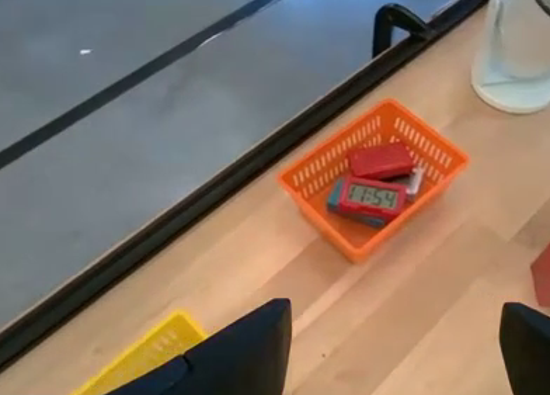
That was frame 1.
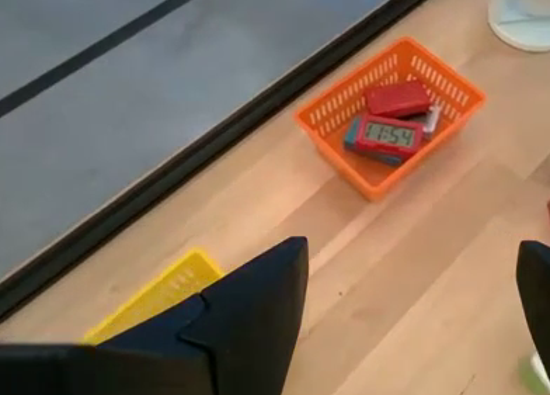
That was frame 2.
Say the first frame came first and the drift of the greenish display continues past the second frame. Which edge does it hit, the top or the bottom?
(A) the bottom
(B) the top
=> (B) the top
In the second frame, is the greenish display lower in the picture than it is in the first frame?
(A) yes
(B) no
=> (B) no
